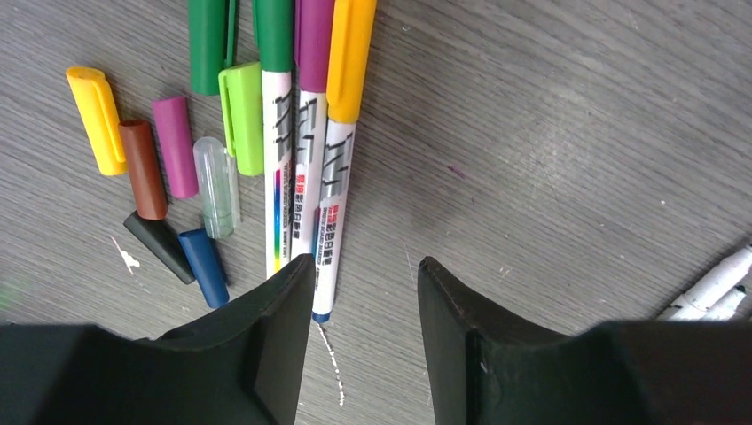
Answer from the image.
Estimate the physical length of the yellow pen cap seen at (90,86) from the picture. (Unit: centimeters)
Maybe 4.2 centimeters.
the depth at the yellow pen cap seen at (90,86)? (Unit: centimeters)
The depth is 14.0 centimeters.
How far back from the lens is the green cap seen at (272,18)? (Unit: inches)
Approximately 4.7 inches.
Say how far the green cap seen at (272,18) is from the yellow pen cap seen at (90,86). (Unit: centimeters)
7.8 centimeters
